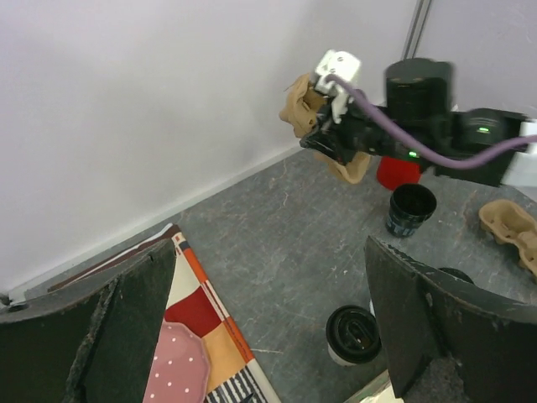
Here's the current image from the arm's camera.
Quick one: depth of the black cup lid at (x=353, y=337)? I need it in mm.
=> 509 millimetres
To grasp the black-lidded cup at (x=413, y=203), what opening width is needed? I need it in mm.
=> 82 millimetres
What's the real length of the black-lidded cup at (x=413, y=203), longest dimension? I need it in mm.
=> 126 millimetres
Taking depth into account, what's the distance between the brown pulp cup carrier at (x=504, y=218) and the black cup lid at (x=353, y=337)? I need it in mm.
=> 498 millimetres
